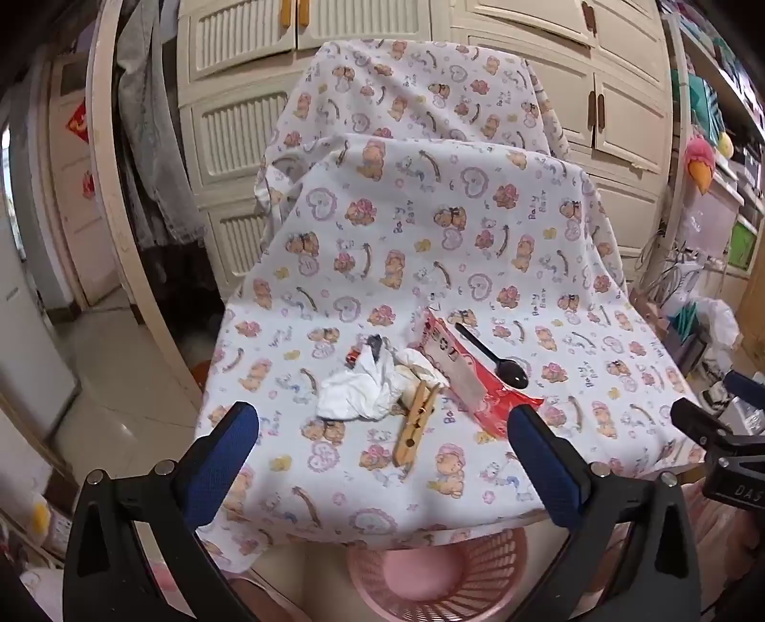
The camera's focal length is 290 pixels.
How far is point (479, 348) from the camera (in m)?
0.309
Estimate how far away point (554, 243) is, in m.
0.318
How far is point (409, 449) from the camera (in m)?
0.201
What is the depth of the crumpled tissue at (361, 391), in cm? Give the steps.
Real size ≈ 7.2 cm
Opposite edges: (329, 419), (394, 364)
Size in the image = √((394 − 329)² + (419 − 364)²) = 85 px
Depth = focal length × real size ÷ size in the image = 290 × 7.2 ÷ 85 = 24.6 cm
